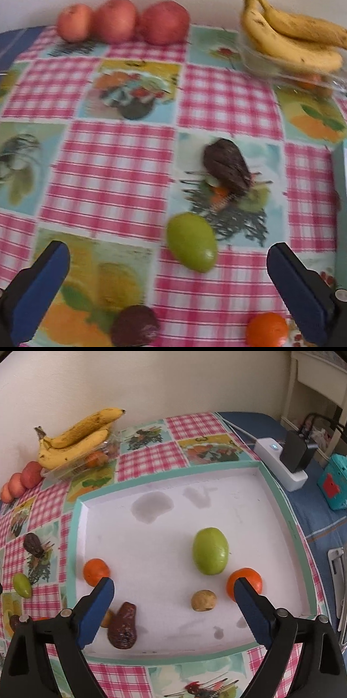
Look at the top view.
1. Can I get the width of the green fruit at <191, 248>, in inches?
1.4 inches
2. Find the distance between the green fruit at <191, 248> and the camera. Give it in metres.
0.174 metres
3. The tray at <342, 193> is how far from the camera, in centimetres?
19.7 centimetres
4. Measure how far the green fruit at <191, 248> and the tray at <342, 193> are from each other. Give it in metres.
0.165 metres
